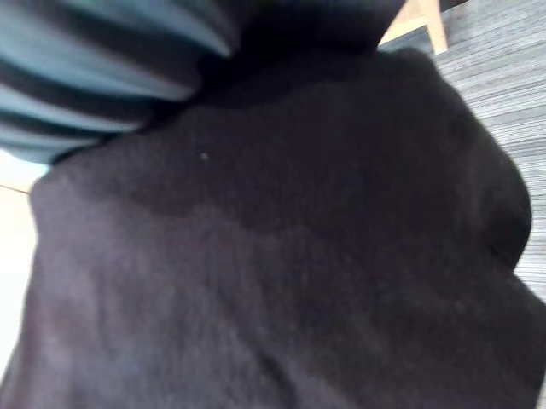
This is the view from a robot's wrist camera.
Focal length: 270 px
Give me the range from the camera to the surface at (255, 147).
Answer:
6.3 centimetres
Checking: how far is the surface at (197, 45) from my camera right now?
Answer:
5.6 centimetres
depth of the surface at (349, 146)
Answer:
6.6 centimetres
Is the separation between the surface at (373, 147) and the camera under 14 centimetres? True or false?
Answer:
true
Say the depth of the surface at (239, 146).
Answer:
6.3 centimetres
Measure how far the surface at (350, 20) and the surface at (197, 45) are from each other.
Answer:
3.7 centimetres
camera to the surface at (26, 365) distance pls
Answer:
6.5 centimetres
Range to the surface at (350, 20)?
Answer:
6.4 centimetres
